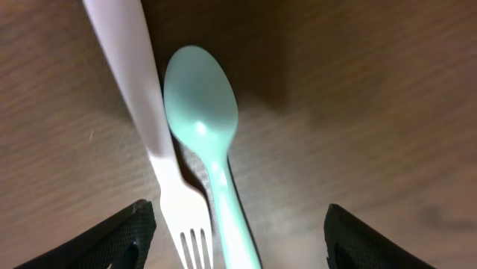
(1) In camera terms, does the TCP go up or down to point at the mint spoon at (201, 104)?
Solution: Up.
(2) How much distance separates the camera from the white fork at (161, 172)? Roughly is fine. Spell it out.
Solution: One hundred twenty-two millimetres.
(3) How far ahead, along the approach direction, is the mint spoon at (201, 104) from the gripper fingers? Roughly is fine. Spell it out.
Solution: Thirty-four millimetres.
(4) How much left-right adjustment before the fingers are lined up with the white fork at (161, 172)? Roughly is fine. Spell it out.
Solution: Left thirty-eight millimetres.
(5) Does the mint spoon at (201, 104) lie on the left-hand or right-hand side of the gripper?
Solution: Left.
